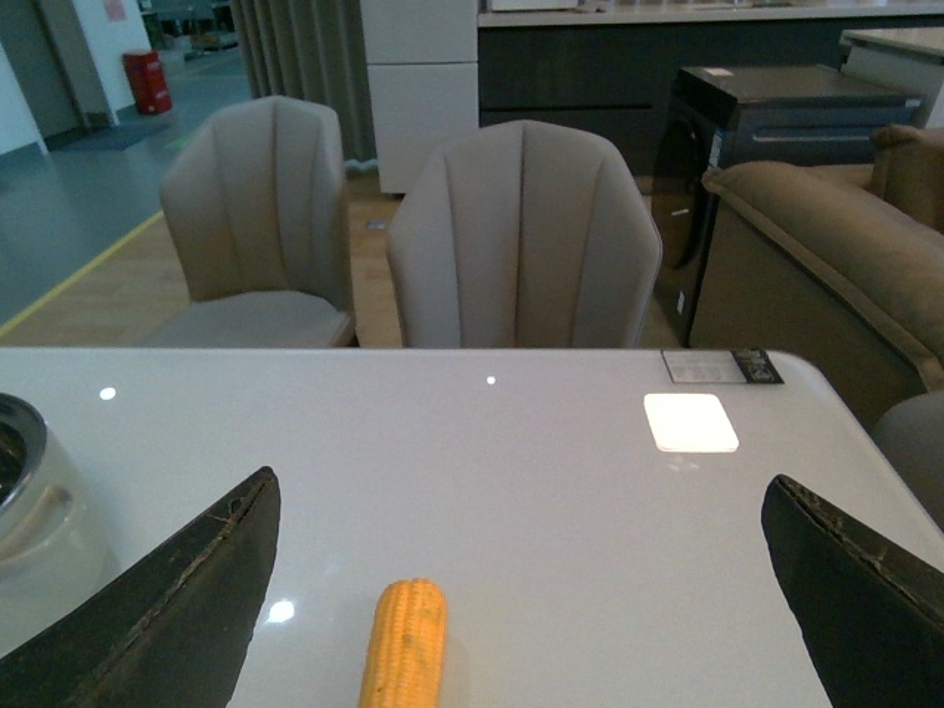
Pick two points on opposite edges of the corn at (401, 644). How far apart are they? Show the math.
True size ~ 4.9 cm
Edge pixels: (370, 640), (445, 650)
Size in the image = sqrt((445 - 370)**2 + (650 - 640)**2) = 76 px
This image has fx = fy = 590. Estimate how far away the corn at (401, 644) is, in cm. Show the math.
Distance from the camera = focal length * true size / size in the image = 590 * 4.9 / 76 = 38.0 cm
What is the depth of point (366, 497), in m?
0.569
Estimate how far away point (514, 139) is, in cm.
99.4
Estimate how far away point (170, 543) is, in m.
0.078
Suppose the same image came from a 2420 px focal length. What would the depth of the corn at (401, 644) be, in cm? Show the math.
Distance from the camera = focal length * true size / size in the image = 2420 * 4.9 / 76 = 156.0 cm
